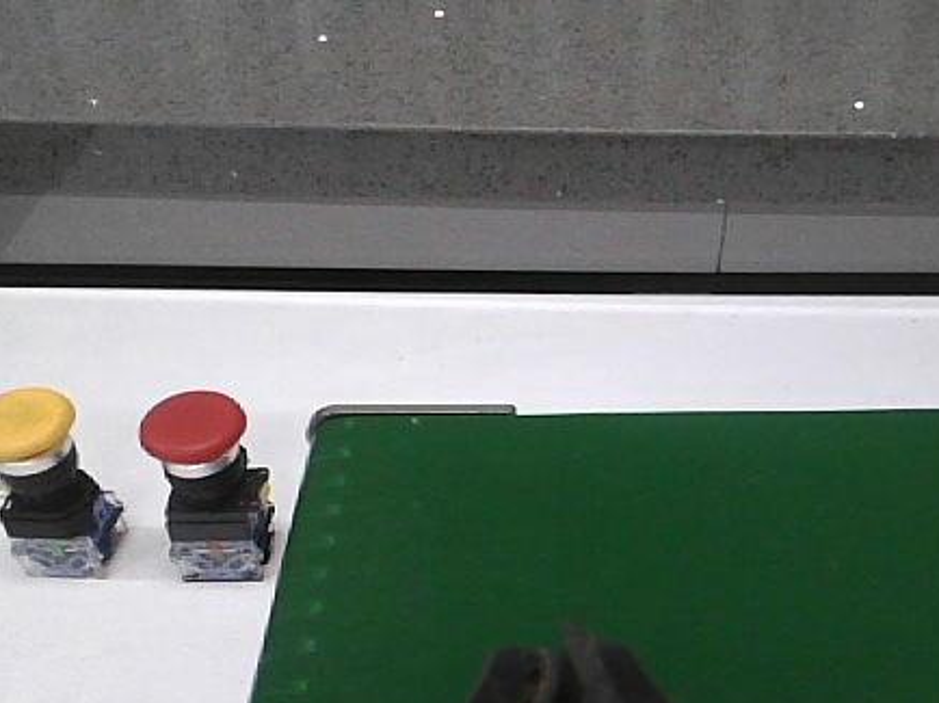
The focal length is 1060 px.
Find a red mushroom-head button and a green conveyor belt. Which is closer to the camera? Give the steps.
Red mushroom-head button: at (193, 427), depth ≈ 39.5 cm
Green conveyor belt: at (851, 578), depth ≈ 34.8 cm
Comparison: 34.8 < 39.5
Closer: green conveyor belt
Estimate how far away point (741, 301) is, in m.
0.59
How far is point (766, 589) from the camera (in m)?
0.34
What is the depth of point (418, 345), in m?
0.56
